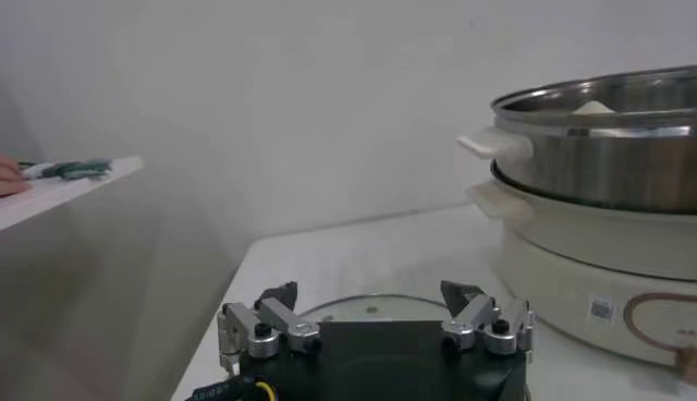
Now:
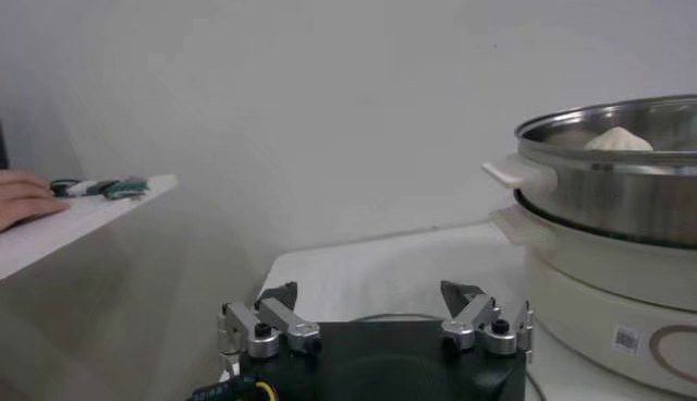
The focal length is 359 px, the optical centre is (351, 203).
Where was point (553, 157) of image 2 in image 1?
[529, 125]
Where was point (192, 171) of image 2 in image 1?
[161, 155]
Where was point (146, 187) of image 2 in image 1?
[108, 168]
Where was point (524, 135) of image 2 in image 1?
[500, 108]
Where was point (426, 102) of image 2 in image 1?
[403, 82]
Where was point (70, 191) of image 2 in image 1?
[25, 173]
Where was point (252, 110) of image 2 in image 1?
[222, 90]
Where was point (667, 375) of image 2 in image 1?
[639, 343]
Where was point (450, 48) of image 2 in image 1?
[427, 26]
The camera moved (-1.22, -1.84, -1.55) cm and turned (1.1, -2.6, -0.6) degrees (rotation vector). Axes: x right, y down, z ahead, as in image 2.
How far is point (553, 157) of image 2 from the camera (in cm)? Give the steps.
Same point in image 1: (529, 125)
Lens distortion: small
Corrected for the turn = (529, 125) rotated by (-1.1, 2.6, 0.6) degrees = (550, 132)
Parallax in y = 132 - 157 = -25 px
Pixels from centre = 132 - 203 = -71 px
Depth = (focal length × move down - pixels from centre × move ahead) / parallax = (359 × (-1.84) - (-71) × (-1.55)) / (-25) = (-660.56 - 110.05) / (-25) = -770.61 / (-25) = 30.8 cm
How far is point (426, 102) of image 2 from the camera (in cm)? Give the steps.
Same point in image 1: (403, 82)
Lens distortion: small
Corrected for the turn = (403, 82) rotated by (-1.1, 2.6, 0.6) degrees = (421, 89)
Parallax in y = 89 - 102 = -13 px
Pixels from centre = 89 - 203 = -114 px
Depth = (focal length × move down - pixels from centre × move ahead) / parallax = (359 × (-1.84) - (-114) × (-1.55)) / (-13) = (-660.56 - 176.7) / (-13) = -837.26 / (-13) = 64.4 cm
